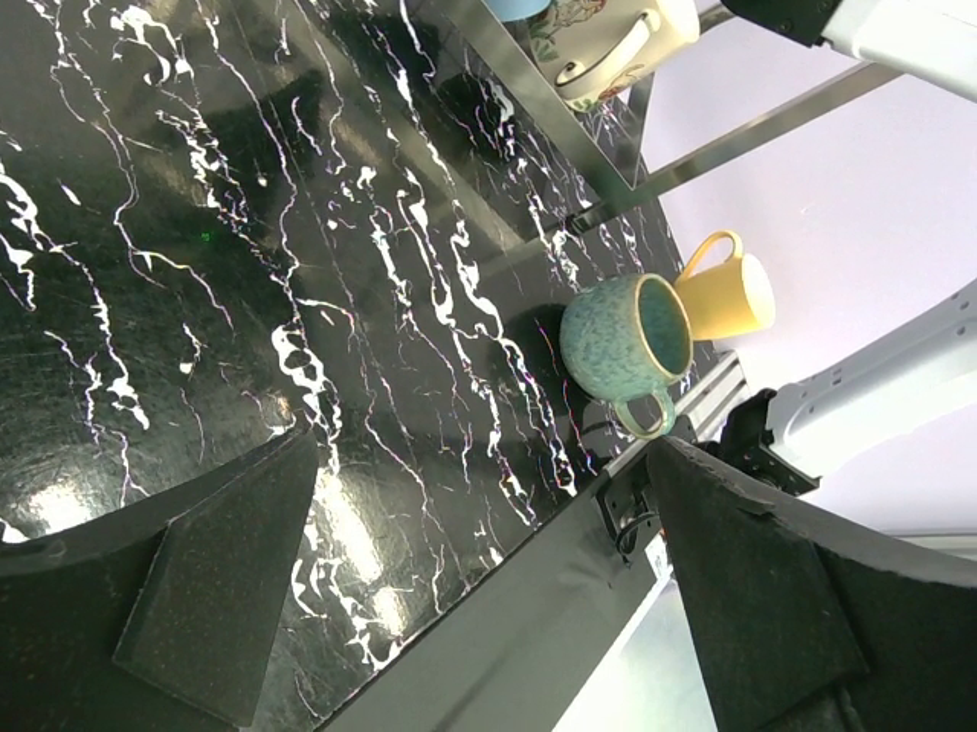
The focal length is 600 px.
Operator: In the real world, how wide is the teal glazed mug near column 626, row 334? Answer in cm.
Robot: 10.6 cm
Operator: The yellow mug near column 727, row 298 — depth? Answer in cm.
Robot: 62.1 cm
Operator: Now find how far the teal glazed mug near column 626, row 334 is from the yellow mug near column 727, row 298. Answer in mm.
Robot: 212 mm
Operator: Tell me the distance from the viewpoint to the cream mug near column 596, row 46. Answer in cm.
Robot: 48.2 cm
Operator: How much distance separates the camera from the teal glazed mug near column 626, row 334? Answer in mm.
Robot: 470 mm
